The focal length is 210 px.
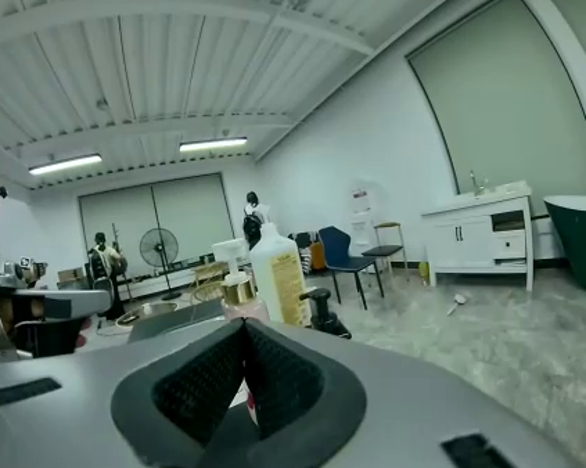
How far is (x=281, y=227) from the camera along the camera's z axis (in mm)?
4871

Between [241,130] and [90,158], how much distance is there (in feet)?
8.712

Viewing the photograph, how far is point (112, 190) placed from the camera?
3235mm

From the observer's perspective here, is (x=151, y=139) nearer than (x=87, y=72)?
No

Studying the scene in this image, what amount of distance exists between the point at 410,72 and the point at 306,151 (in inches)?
82.69

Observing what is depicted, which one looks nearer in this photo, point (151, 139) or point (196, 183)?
point (151, 139)

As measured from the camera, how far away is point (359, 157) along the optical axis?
2937mm

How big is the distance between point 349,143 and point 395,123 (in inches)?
29.16

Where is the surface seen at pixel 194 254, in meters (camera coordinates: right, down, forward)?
(-2.091, 0.459, 4.161)

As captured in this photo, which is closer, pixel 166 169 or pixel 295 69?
pixel 295 69

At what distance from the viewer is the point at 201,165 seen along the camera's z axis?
4.230 metres

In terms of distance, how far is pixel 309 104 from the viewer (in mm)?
3114

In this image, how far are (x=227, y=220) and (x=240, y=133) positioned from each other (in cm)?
193.7

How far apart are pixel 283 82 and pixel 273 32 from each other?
94.0cm

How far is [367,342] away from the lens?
1496 millimetres

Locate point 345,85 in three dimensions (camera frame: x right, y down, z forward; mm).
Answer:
(871, -2167, 2733)

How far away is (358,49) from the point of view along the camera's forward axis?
1.955 metres

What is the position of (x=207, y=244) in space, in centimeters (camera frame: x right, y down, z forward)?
(-185.4, 24.5, 429.7)

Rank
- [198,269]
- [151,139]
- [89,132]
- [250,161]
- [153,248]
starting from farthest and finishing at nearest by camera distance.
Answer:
[250,161] > [198,269] > [153,248] > [151,139] > [89,132]

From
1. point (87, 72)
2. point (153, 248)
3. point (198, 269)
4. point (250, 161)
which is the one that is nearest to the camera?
point (87, 72)

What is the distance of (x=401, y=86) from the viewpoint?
7.202 ft

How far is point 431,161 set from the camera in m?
2.227

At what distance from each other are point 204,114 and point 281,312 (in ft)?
10.561
